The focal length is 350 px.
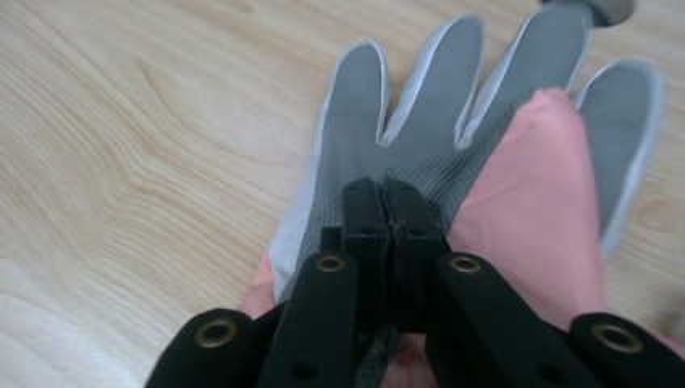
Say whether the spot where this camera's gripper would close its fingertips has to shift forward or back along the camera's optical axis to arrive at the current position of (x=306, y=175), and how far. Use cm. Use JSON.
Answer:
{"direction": "forward", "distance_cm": 1.8}

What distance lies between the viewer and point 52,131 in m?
0.150

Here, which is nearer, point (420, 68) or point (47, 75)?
point (420, 68)

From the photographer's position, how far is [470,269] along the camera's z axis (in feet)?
0.235

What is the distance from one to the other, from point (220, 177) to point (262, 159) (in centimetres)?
1.8

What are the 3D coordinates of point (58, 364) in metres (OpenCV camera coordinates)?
(-0.092, 0.056, 0.113)

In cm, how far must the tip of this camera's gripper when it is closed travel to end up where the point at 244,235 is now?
4.9

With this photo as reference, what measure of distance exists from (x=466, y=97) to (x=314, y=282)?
0.268 ft

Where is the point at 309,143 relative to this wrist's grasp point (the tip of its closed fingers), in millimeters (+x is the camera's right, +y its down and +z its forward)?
(-22, -28, 34)

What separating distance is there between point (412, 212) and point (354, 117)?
4.6cm

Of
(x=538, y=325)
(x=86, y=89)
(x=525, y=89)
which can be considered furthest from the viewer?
(x=86, y=89)

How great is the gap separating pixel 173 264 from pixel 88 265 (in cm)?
3.1

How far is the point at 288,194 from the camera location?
137mm

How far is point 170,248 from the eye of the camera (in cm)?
12.9

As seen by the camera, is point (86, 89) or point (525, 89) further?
point (86, 89)

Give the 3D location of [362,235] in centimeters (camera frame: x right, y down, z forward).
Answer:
(0.5, 0.9, 7.7)

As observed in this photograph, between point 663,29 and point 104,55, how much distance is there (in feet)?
0.886

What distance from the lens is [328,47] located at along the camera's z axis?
6.59 inches

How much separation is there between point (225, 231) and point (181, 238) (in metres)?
0.016

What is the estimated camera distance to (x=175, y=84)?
159 millimetres

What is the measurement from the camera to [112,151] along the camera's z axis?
0.477ft

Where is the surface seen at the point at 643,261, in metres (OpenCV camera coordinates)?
(0.109, 0.024, 0.126)

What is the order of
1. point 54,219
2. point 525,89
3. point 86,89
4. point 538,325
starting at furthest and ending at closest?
point 86,89 → point 54,219 → point 525,89 → point 538,325

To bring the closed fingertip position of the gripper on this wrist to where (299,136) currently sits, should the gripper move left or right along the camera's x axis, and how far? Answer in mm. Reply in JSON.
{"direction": "left", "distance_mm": 27}

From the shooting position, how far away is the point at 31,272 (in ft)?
0.412

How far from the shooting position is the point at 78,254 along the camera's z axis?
5.04 inches

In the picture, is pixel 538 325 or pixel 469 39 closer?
pixel 538 325
